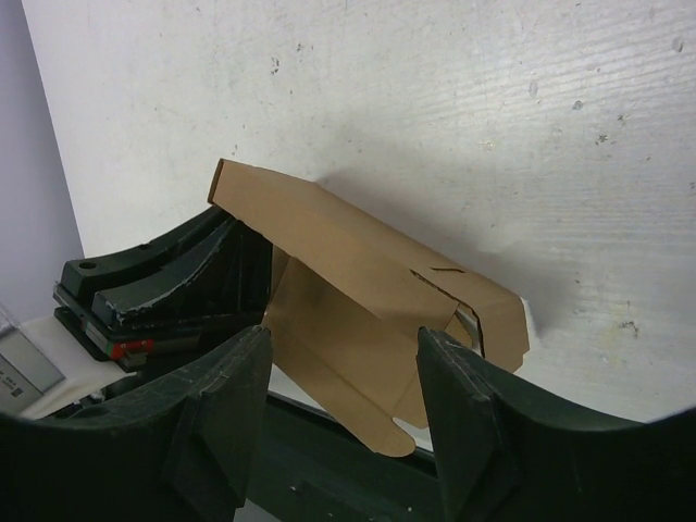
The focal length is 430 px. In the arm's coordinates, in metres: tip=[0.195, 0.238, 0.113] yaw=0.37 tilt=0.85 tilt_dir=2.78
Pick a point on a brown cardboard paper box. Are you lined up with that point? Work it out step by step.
Brown cardboard paper box: at (356, 285)
Spot straight below the gripper: (393, 284)
Gap right in the image: about -0.015 m
Gap up in the image: about -0.004 m
Image right, in the arm's axes = (cos(yaw), sin(yaw)) = (cos(0.37), sin(0.37)) = (0.932, 0.362)
Image up, in the arm's axes = (-sin(yaw), cos(yaw)) = (-0.362, 0.932)
Move = gap right * image right + gap up * image up = -0.015 * (0.932, 0.362) + (-0.004) * (-0.362, 0.932) = (-0.013, -0.009) m
New position = tip + move = (0.195, 0.238) + (-0.013, -0.009) = (0.182, 0.229) m
Distance to move = sqrt((-0.013)^2 + (-0.009)^2) = 0.016 m
Lined up (within 0.02 m)? 0.016 < 0.02, so yes
